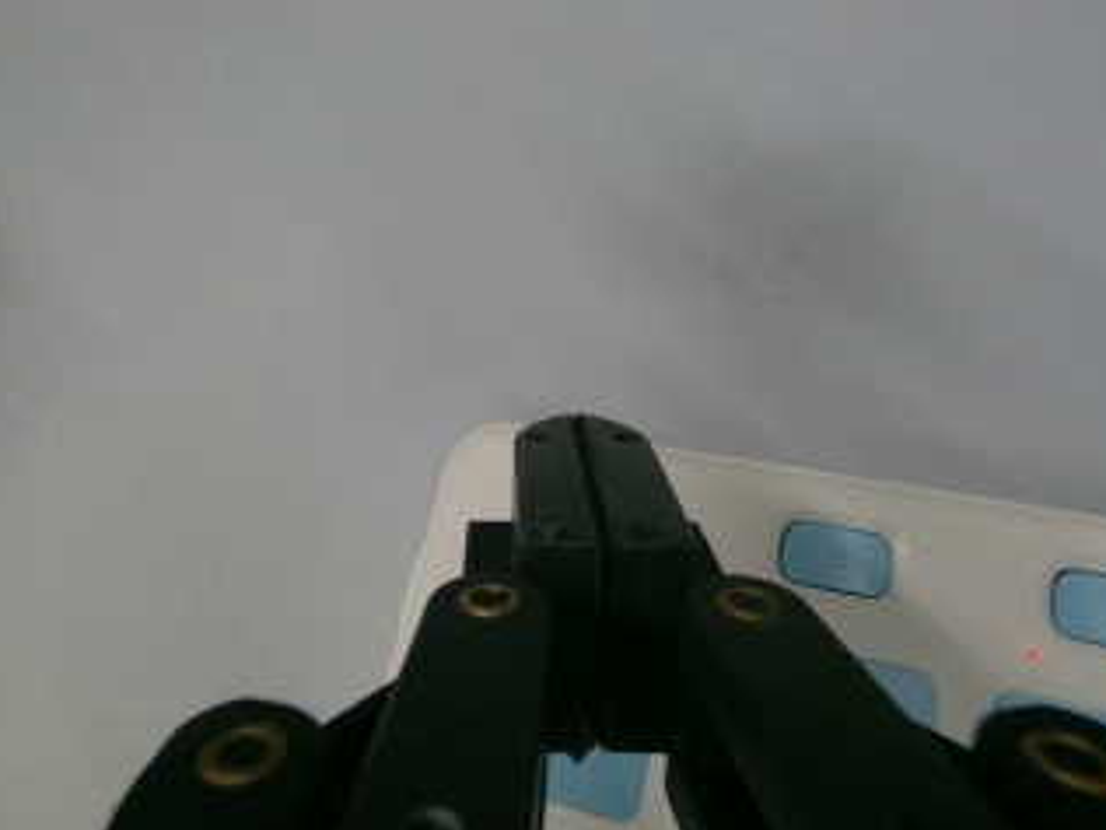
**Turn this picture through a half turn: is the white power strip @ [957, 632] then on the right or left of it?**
Left.

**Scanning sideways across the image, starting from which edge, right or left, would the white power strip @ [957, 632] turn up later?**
Left.

